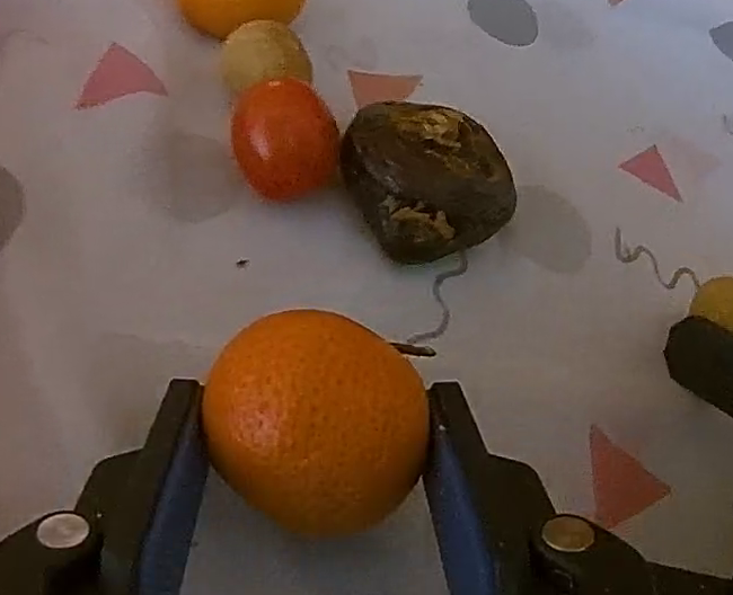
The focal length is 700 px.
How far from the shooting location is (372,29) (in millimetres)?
225

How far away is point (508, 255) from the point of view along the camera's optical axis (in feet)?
0.605

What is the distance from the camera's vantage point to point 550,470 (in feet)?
0.490

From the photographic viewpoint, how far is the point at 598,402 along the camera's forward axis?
0.537 ft

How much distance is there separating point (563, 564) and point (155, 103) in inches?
5.95

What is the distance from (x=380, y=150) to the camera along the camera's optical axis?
16.3cm

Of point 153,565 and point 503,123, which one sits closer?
point 153,565

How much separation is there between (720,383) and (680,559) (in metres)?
0.043

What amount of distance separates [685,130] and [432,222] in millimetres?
149

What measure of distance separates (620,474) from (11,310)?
14.1 cm

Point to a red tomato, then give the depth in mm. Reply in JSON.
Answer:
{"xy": [284, 139], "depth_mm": 157}

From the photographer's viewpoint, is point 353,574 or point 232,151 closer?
point 353,574

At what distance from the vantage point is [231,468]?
0.353ft

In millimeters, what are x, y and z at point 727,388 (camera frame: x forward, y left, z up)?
(150, -87, -24)

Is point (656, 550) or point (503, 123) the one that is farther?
point (503, 123)

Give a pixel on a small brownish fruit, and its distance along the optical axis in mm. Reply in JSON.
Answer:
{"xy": [264, 58], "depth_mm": 172}

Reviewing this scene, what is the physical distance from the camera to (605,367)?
0.560ft

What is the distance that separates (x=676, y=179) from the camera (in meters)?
0.228

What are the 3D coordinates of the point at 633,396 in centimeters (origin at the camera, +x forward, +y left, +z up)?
(16.8, -6.8, -2.6)
